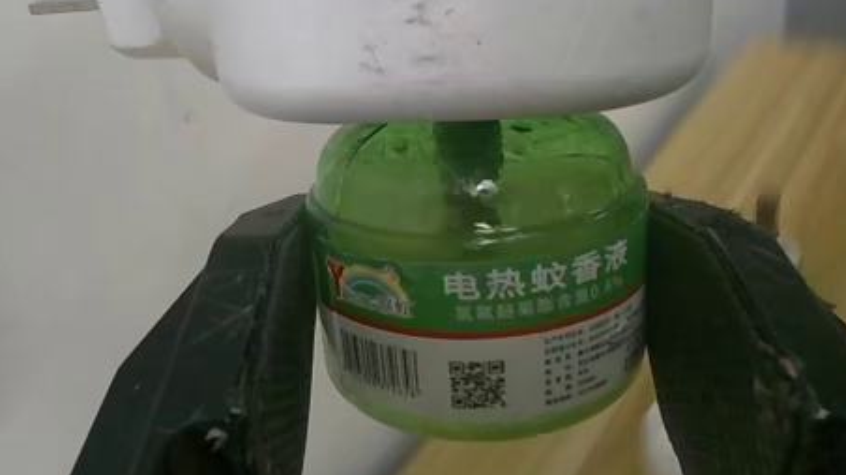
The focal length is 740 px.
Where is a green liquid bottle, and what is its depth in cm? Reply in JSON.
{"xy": [481, 244], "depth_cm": 7.5}
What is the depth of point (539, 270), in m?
0.076
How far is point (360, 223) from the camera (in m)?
0.080
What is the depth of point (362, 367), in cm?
8.5
